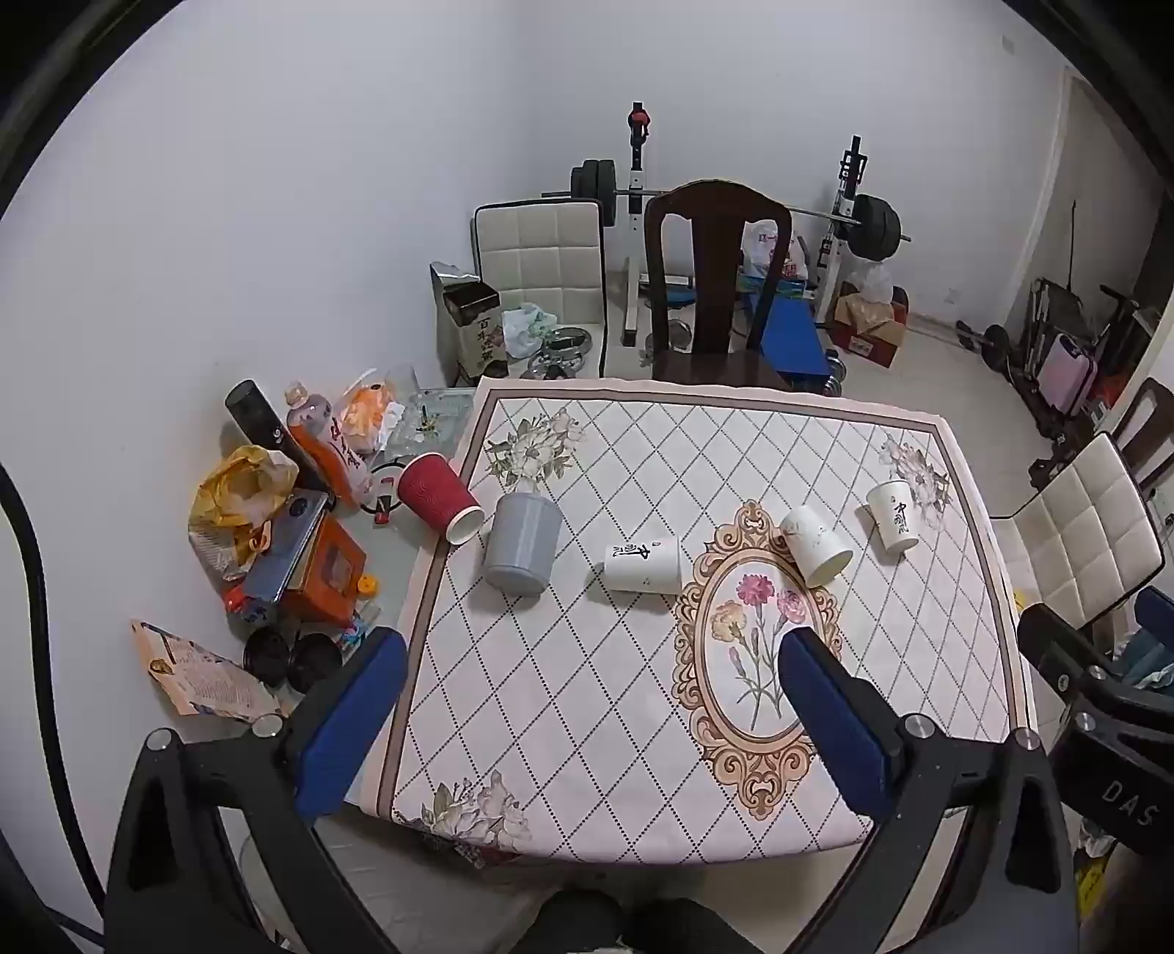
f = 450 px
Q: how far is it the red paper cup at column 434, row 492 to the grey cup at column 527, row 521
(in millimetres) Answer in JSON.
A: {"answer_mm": 137}
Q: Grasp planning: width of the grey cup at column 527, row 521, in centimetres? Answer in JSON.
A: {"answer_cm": 8}
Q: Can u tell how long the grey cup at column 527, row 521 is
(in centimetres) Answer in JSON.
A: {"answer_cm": 12}
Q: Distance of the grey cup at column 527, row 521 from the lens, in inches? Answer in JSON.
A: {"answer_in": 20}
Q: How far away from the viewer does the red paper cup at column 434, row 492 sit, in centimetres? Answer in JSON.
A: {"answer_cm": 55}
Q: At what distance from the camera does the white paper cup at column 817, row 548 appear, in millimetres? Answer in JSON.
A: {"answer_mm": 485}
